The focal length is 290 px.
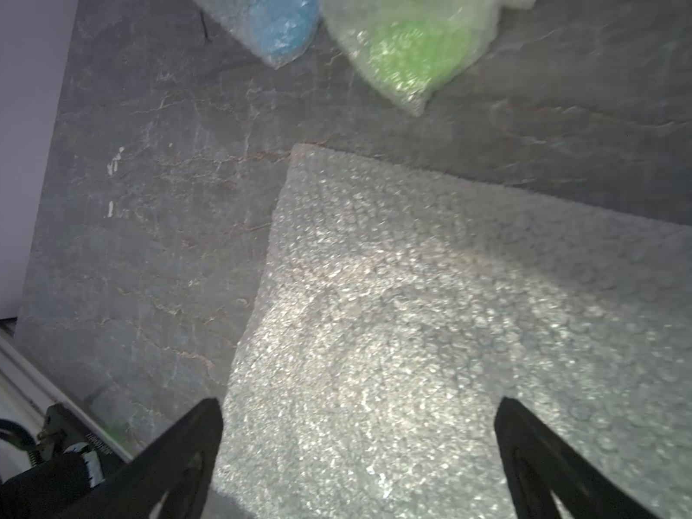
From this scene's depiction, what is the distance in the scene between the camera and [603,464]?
170 millimetres

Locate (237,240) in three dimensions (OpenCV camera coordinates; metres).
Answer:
(-0.104, -0.018, 0.283)

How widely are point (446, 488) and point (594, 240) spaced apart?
18.2 cm

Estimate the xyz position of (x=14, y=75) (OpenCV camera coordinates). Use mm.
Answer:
(-451, -233, 406)

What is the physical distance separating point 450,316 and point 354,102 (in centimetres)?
17.5

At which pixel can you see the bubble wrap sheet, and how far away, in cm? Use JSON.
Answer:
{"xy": [433, 337], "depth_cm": 21.0}

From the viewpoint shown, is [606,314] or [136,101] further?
[136,101]

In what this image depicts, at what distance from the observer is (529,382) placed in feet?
0.609

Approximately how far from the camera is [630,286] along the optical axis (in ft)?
0.545

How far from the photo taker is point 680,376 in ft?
0.515

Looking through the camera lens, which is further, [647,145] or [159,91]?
[159,91]

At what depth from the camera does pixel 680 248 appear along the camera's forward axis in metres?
0.158

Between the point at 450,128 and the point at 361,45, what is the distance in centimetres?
8.2

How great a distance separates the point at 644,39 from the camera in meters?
0.165

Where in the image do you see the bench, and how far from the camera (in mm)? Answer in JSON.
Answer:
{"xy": [142, 224], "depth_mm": 337}

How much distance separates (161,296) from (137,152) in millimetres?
161

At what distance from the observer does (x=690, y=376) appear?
155mm

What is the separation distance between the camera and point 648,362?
0.533 feet

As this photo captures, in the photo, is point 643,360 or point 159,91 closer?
point 643,360
